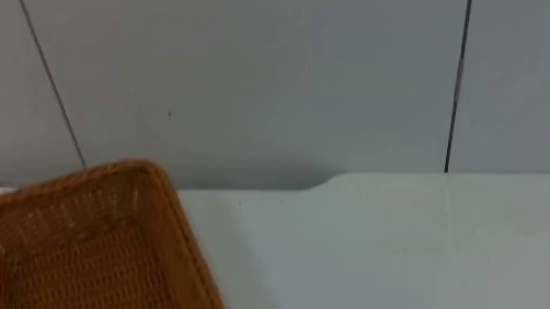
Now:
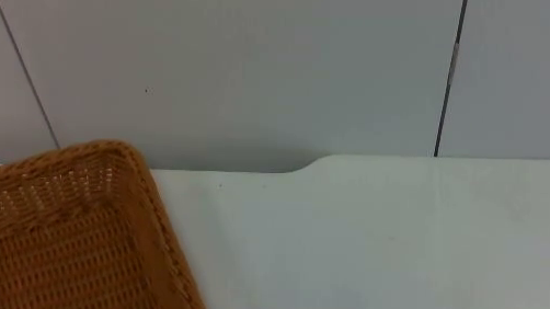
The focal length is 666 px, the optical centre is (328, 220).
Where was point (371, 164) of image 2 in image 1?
[386, 180]
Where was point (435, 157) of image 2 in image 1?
[445, 173]
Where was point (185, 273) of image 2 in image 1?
[207, 281]
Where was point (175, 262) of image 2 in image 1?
[198, 271]
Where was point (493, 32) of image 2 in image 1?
[498, 47]
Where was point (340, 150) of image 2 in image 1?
[355, 167]
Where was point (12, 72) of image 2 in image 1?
[44, 99]
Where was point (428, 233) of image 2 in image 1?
[442, 244]
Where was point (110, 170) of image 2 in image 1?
[136, 188]
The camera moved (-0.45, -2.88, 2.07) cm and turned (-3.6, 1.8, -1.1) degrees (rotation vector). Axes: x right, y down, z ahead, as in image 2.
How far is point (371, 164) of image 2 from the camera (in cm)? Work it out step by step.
In image 1: (386, 180)
Lens distortion: small
Corrected for the turn = (386, 180) rotated by (3.6, -1.8, 1.1) degrees = (366, 139)
Parallax in y = 139 - 164 = -25 px
Pixels from centre = 139 - 220 = -81 px
Depth = (focal length * move down - pixels from centre * move ahead) / parallax = (666 * (-2.88) - (-81) * 2.07) / (-25) = (-1918.08 - (-167.67)) / (-25) = -1750.41 / (-25) = 70.0 cm
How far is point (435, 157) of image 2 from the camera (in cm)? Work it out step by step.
In image 1: (445, 173)
Lens distortion: small
Corrected for the turn = (445, 173) rotated by (3.6, -1.8, 1.1) degrees = (425, 133)
Parallax in y = 133 - 157 = -24 px
Pixels from centre = 133 - 220 = -87 px
Depth = (focal length * move down - pixels from centre * move ahead) / parallax = (666 * (-2.88) - (-87) * 2.07) / (-24) = (-1918.08 - (-180.09)) / (-24) = -1737.99 / (-24) = 72.4 cm
